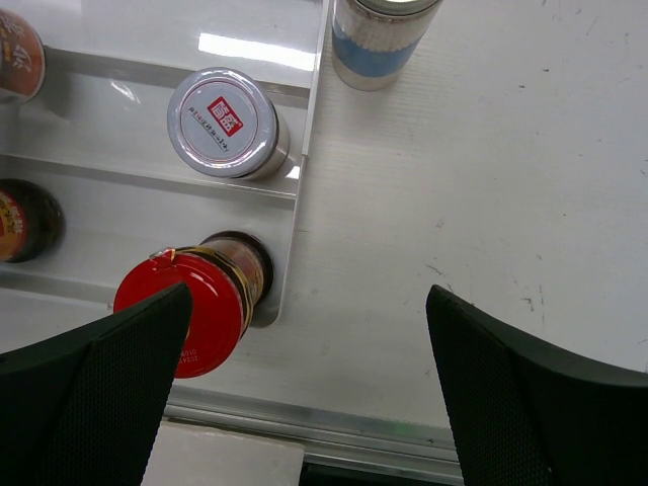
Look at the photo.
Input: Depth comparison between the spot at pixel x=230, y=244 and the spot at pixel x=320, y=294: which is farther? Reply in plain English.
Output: The spot at pixel x=320, y=294, it's more distant.
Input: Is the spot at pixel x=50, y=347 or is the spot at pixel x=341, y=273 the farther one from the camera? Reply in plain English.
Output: Probably the spot at pixel x=341, y=273.
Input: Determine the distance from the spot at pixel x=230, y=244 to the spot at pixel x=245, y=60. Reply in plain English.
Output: Just about 15.0 cm.
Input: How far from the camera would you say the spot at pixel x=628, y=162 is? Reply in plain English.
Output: Around 31.7 cm.
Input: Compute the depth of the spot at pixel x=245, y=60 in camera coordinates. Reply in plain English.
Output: Looks like 30.9 cm.
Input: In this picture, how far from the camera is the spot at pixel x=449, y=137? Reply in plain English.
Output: About 31.8 cm from the camera.
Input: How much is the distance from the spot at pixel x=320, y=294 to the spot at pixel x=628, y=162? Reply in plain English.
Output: Approximately 27.3 cm.
